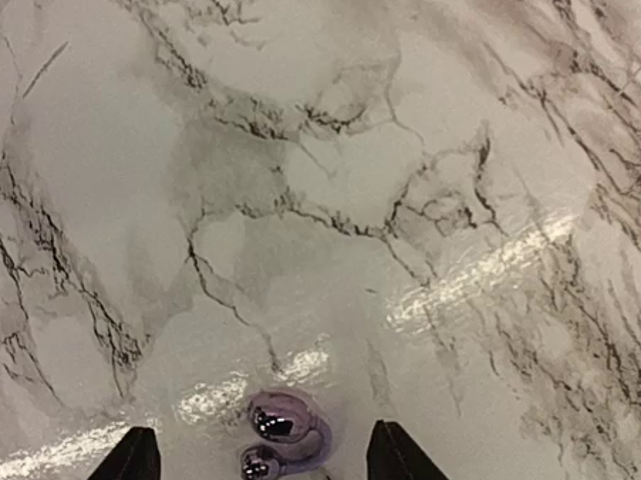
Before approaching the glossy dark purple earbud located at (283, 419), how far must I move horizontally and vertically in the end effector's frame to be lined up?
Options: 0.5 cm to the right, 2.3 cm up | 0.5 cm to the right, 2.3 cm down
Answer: 0.5 cm to the right, 2.3 cm down
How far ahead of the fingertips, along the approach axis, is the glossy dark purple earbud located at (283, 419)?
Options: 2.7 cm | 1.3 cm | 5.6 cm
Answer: 2.7 cm
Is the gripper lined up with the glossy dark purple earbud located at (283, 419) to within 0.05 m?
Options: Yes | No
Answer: Yes
